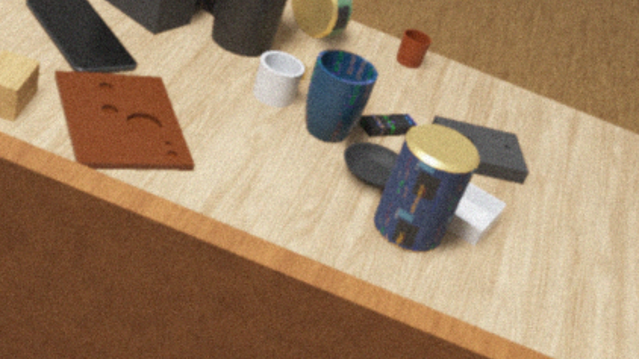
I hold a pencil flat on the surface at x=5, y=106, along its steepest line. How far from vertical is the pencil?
approximately 0°
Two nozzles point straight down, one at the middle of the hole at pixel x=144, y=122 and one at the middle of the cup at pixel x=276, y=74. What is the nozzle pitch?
approximately 7.3 inches
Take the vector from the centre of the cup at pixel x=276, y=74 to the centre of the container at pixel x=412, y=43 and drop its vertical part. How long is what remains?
approximately 9.6 inches
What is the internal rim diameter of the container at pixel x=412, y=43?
approximately 1.3 inches
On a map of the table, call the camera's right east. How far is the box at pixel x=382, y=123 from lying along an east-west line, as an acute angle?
approximately 27°
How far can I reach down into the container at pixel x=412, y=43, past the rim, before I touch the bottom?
approximately 1.4 inches
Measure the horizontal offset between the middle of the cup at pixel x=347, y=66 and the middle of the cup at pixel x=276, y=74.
approximately 3.1 inches
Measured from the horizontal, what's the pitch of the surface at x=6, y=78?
approximately 1°
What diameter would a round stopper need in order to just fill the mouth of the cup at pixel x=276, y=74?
approximately 1.7 inches
